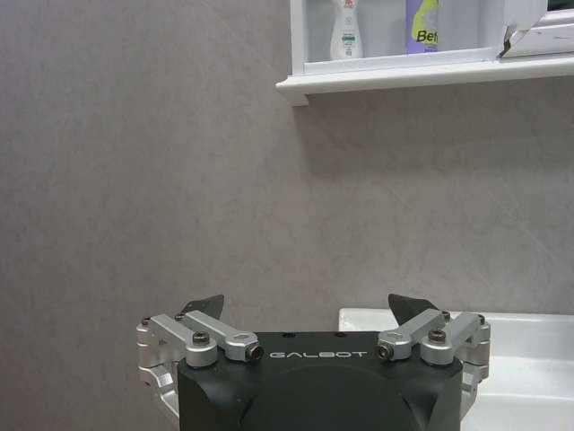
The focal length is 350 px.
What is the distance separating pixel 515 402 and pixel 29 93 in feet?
3.310

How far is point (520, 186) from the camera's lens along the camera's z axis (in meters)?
0.562

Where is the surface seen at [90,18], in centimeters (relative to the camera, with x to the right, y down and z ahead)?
(-37.6, -38.2, 65.8)

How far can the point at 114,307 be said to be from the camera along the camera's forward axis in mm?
737

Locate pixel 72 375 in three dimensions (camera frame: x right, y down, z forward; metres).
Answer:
(-0.486, 0.348, 0.781)

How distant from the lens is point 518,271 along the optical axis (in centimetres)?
58.2

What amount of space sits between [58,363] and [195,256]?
1.410 feet

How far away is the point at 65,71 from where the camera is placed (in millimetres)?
682

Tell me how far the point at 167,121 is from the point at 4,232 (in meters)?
0.455

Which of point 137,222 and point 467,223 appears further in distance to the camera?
point 137,222

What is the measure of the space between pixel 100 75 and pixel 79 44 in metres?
0.073

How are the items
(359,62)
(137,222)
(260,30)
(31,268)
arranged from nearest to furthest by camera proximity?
(359,62) < (260,30) < (137,222) < (31,268)

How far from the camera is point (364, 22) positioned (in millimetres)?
573

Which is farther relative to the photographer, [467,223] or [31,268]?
[31,268]

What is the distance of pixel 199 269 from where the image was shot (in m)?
0.691

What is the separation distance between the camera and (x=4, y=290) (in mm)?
779

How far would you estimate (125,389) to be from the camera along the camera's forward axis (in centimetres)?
76.2

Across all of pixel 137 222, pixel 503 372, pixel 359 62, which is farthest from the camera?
pixel 137 222

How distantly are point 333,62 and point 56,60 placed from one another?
560mm

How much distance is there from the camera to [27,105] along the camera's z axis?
706mm

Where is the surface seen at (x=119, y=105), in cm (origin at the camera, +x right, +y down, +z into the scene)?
(-32.6, -22.1, 67.2)

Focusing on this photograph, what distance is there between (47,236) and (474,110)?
85.8 centimetres

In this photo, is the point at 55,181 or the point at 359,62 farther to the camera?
the point at 55,181
